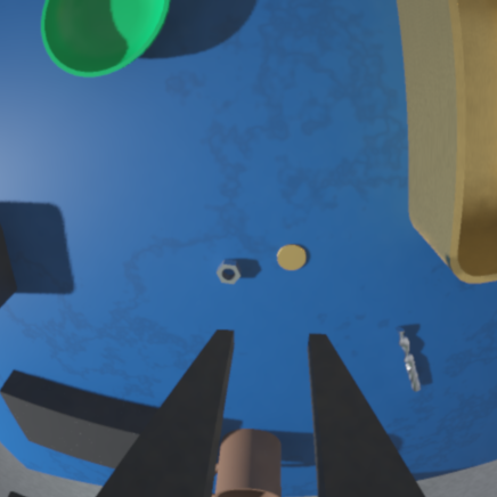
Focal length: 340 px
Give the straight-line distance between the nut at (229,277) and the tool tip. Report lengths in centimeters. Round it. 13 cm away.
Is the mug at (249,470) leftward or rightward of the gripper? Left, I think.
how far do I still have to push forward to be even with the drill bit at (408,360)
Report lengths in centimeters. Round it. It's 12 cm.
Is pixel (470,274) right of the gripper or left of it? Going by the photo, right.
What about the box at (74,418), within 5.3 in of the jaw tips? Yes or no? no
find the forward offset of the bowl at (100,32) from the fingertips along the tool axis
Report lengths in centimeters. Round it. Roughly 11 cm ahead of the tips.
